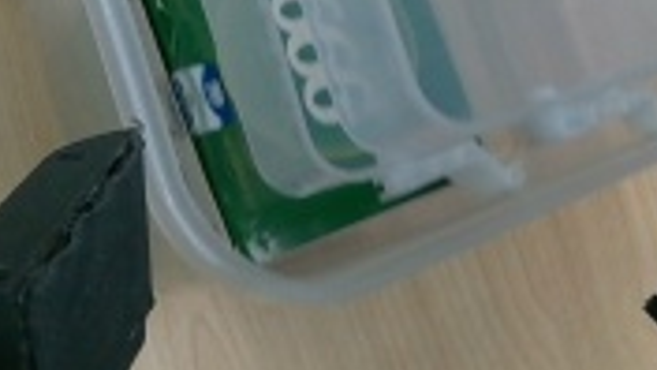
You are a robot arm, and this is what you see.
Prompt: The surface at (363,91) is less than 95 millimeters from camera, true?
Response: No.

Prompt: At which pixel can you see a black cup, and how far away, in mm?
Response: The camera can't see the black cup from here.

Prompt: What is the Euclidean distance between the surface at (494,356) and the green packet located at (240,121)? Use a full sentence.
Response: Between the surface at (494,356) and the green packet located at (240,121), the distance is 163 millimeters.

